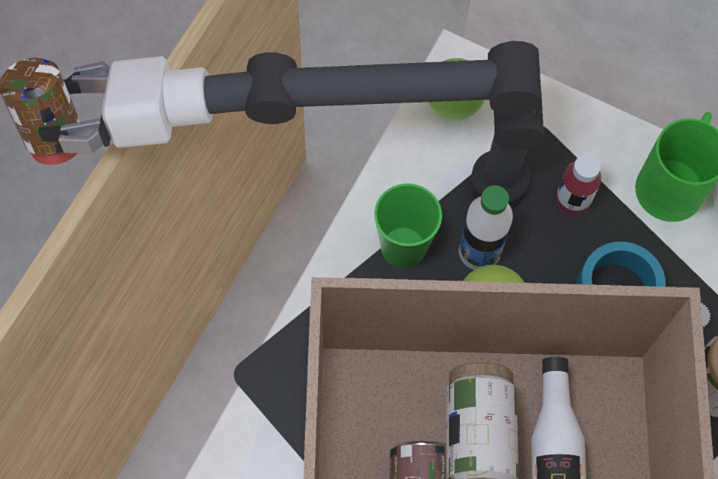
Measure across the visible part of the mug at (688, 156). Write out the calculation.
Real size ≈ 14.3 cm
Edges: (656, 218), (711, 113)
Size in the image = √((711 − 656)² + (218 − 113)²) = 119 px
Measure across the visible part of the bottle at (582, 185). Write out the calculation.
Real size ≈ 4.3 cm
Edges: (562, 176), (596, 192)
Size in the image = √((596 − 562)² + (192 − 176)²) = 38 px
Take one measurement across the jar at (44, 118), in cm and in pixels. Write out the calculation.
Real size ≈ 12.0 cm
Edges: (21, 61), (62, 162)
Size in the image = √((62 − 21)² + (162 − 61)²) = 109 px
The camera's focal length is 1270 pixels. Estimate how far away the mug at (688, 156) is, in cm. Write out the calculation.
Distance = focal length × real size ÷ size in the image = 1270 × 14.3 ÷ 119 = 152.6 cm
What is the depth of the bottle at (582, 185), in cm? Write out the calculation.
Distance = focal length × real size ÷ size in the image = 1270 × 4.3 ÷ 38 = 143.7 cm
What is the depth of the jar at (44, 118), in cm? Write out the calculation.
Distance = focal length × real size ÷ size in the image = 1270 × 12.0 ÷ 109 = 139.8 cm
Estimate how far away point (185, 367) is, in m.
2.172
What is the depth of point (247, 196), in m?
2.055
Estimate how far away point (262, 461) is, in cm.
146.2
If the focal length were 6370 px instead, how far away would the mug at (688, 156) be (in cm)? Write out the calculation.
Distance = focal length × real size ÷ size in the image = 6370 × 14.3 ÷ 119 = 765.5 cm
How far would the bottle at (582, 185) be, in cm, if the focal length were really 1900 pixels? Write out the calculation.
Distance = focal length × real size ÷ size in the image = 1900 × 4.3 ÷ 38 = 215.0 cm
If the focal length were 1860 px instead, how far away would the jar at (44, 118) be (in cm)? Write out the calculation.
Distance = focal length × real size ÷ size in the image = 1860 × 12.0 ÷ 109 = 204.8 cm
